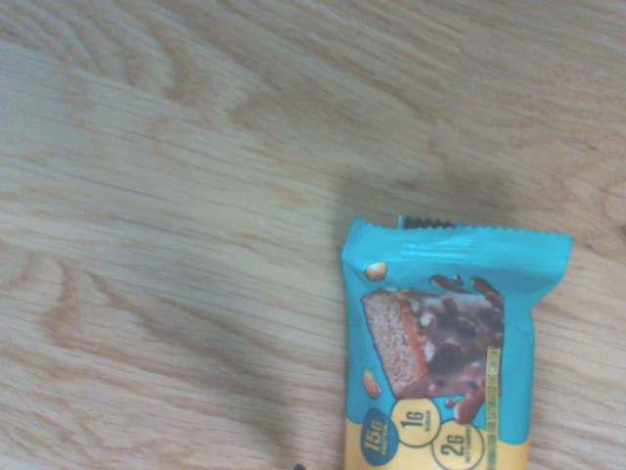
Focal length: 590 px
I'd like the distance from the camera to point (88, 88). Use m. -> around 0.158 metres
depth of the bar at (440, 353)
Use m. -> around 0.139 metres
Let me check the distance from point (221, 228) to the bar at (440, 353). Use m. -> around 0.064 metres
What depth would a depth sensor at the camera report for point (558, 436) (m)? -> around 0.156 metres
how far away is point (127, 229) from the camera in this shot
Use m. -> around 0.156 metres
How far apart are point (88, 88) and point (464, 216) in real space, point to point (m)? -> around 0.106 metres
the camera and point (563, 35) more than 0.096 metres apart? -> yes
What is the distance between the camera and point (464, 216) (m)? -> around 0.159 metres
